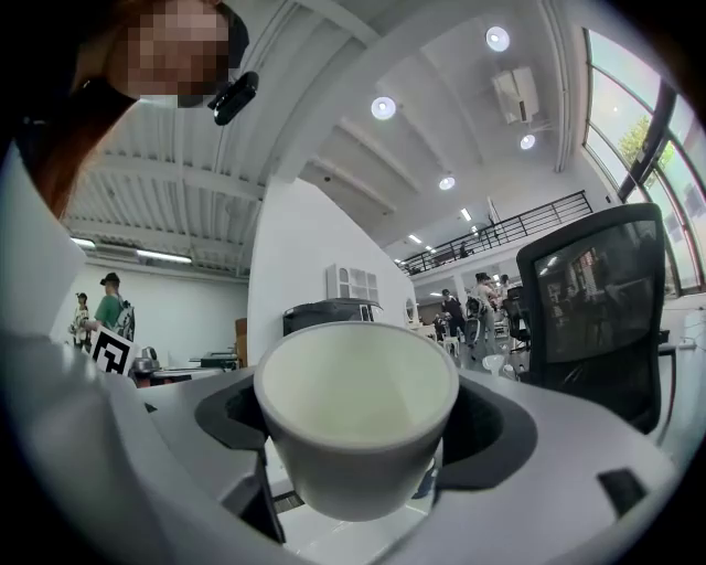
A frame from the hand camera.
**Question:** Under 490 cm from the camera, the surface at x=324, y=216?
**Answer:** yes

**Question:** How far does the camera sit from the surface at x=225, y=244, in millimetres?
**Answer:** ~3002 mm

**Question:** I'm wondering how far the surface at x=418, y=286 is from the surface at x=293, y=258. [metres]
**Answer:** ~6.224 m

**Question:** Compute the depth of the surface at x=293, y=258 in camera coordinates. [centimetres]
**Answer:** ~153.3 cm

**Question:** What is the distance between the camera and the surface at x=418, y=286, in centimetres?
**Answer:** ~682.1 cm

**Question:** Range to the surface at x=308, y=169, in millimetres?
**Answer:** ~5313 mm

